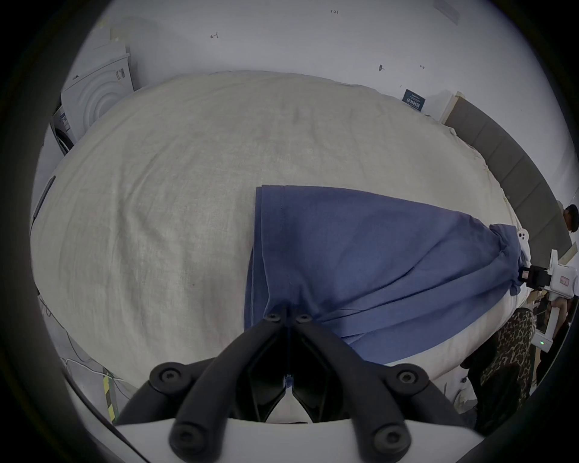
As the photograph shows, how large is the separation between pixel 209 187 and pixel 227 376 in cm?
16.2

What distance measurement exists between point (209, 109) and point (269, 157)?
21.4 centimetres

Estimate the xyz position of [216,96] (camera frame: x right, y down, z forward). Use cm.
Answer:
(-17.7, -32.9, 30.4)

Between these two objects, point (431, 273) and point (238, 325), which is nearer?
point (238, 325)

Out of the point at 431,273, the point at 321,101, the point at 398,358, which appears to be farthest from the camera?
the point at 321,101

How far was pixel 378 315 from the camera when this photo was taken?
120 millimetres

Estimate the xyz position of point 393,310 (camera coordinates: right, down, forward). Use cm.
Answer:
(9.0, 6.9, 12.2)

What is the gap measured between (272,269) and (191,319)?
0.236 ft

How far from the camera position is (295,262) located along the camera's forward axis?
0.128 metres

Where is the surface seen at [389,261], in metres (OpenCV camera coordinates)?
(0.092, 0.027, 0.141)

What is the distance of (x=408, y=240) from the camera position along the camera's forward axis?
15.0cm

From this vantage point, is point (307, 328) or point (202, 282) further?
point (202, 282)

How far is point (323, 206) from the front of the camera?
0.477 feet

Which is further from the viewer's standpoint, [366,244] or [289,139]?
[289,139]

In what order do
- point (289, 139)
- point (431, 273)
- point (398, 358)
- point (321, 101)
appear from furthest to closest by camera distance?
point (321, 101) > point (289, 139) > point (431, 273) > point (398, 358)

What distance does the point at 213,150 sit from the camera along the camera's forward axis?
0.191m

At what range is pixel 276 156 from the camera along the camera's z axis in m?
0.195

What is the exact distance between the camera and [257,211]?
14.3 cm

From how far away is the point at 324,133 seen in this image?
0.243 meters

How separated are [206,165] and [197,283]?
0.444ft

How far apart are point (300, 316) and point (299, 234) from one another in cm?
6.5

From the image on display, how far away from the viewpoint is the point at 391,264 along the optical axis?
0.140 meters

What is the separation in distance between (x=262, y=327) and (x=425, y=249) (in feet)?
0.594
